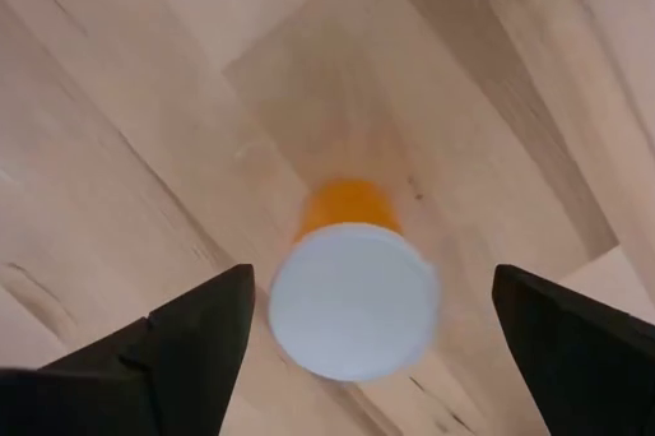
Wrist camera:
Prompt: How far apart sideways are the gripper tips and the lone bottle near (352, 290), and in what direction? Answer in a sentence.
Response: The left/right gap between the gripper fingers and the lone bottle near (352, 290) measures 0.3 inches left.

